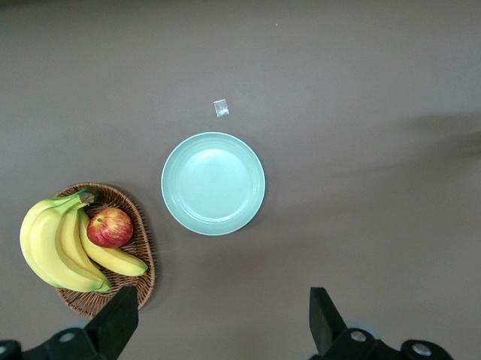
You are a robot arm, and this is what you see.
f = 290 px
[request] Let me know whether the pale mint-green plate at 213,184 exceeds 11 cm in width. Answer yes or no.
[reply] yes
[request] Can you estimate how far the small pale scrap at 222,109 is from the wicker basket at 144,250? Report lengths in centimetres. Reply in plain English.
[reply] Measured in 3D, the distance from the wicker basket at 144,250 to the small pale scrap at 222,109 is 31.5 cm.
